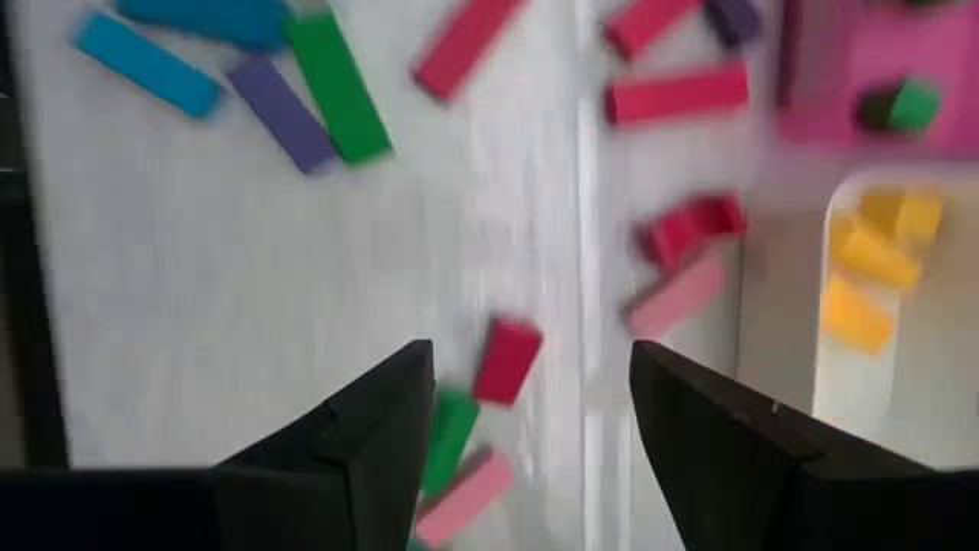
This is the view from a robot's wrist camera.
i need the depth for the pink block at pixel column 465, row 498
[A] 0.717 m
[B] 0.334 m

B

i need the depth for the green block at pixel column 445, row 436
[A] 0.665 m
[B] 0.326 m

B

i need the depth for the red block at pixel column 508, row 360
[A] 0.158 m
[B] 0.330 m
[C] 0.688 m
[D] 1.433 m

B

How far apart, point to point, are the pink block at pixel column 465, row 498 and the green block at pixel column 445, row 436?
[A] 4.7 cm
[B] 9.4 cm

A

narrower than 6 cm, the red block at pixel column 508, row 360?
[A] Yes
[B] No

A

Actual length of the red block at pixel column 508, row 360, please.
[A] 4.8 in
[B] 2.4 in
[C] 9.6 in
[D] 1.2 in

B

